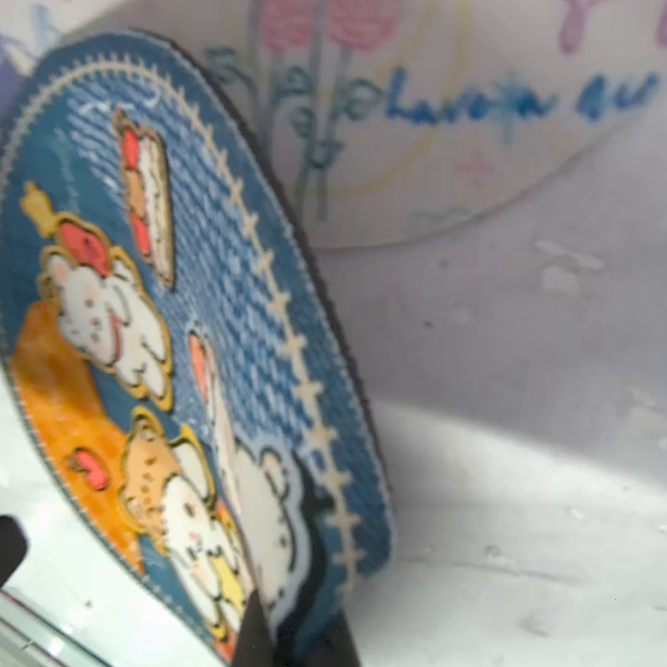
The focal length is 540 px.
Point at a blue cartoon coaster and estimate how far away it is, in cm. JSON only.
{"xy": [165, 336], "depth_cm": 13.4}
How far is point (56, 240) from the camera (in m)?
0.146
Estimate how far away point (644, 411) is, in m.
0.097
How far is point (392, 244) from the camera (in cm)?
10.8
